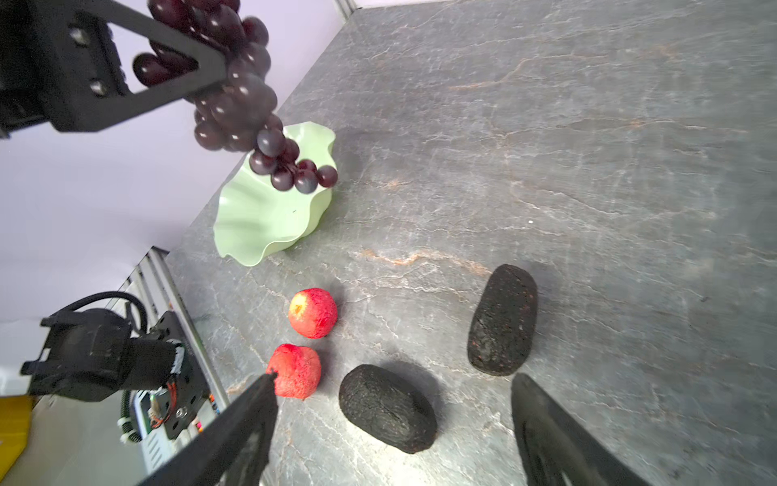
If the robot turns its camera a little to the right, does the fruit bowl at 265,218 move toward the middle of the view?
A) yes B) no
Answer:
B)
From the camera's view, which way should the gripper move to get away from the red apple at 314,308: right or left?
A) left B) right
Answer:
B)
